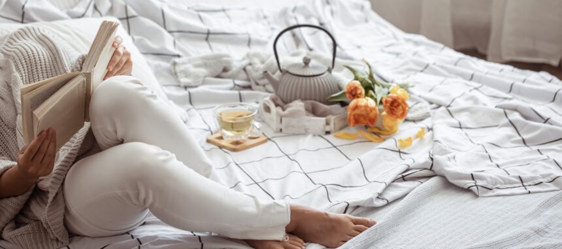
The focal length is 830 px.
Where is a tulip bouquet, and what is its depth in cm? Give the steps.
Location: (372, 104)
Opposite edges: (345, 87), (401, 122)
Apparent span = sqrt((401 - 345)^2 + (122 - 87)^2) = 66 px
Actual span: about 16.3 cm
Depth = focal length * actual span / apparent span = 830 * 16.3 / 66 = 205.0 cm
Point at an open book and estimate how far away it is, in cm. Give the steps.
Location: (66, 93)
Opposite edges: (26, 142), (117, 23)
Apparent span = sqrt((117 - 26)^2 + (142 - 23)^2) = 150 px
Actual span: about 27.5 cm
Depth = focal length * actual span / apparent span = 830 * 27.5 / 150 = 152.2 cm
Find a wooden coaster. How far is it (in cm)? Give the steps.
Location: (236, 144)
Opposite edges: (207, 142), (266, 141)
Apparent span = sqrt((266 - 207)^2 + (142 - 141)^2) = 59 px
Actual span: about 14.2 cm
Depth = focal length * actual span / apparent span = 830 * 14.2 / 59 = 199.8 cm
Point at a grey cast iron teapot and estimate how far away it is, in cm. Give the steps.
Location: (304, 76)
Opposite edges: (263, 72), (337, 82)
Apparent span = sqrt((337 - 263)^2 + (82 - 72)^2) = 75 px
Actual span: about 19.0 cm
Depth = focal length * actual span / apparent span = 830 * 19.0 / 75 = 210.3 cm
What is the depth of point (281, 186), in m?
1.831
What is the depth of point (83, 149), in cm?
166.8
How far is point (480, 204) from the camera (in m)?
1.737
